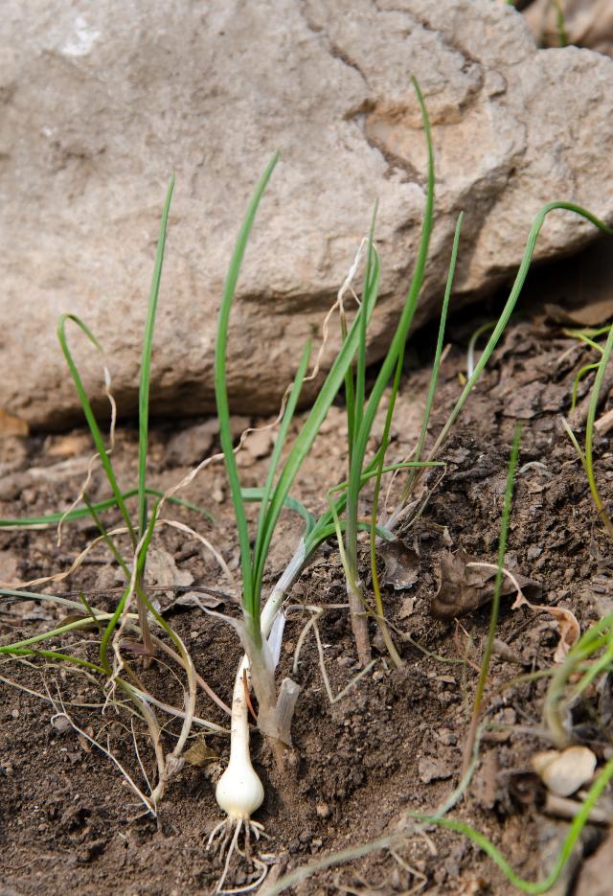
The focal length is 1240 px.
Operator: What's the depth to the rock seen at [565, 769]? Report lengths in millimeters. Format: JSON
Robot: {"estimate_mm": 326}
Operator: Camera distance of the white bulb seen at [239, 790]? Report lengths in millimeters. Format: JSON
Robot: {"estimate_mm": 353}
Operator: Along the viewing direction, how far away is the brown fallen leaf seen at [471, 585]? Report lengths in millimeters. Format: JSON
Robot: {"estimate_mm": 379}
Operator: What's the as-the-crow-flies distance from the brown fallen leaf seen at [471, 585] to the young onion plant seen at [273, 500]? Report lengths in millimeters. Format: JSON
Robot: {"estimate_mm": 75}
